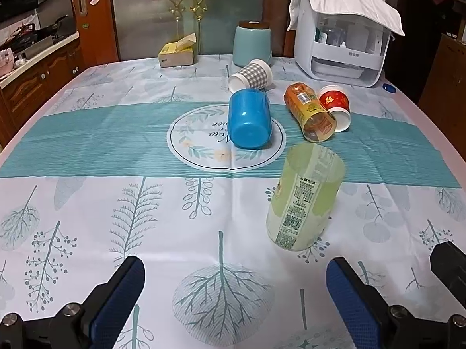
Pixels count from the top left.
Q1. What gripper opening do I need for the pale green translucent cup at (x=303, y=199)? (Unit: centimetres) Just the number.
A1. 6

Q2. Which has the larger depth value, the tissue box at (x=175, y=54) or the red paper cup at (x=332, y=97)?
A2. tissue box

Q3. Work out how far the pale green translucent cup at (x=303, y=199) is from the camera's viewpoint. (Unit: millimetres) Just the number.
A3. 208

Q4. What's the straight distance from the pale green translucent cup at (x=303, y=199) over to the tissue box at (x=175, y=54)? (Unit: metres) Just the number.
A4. 0.62

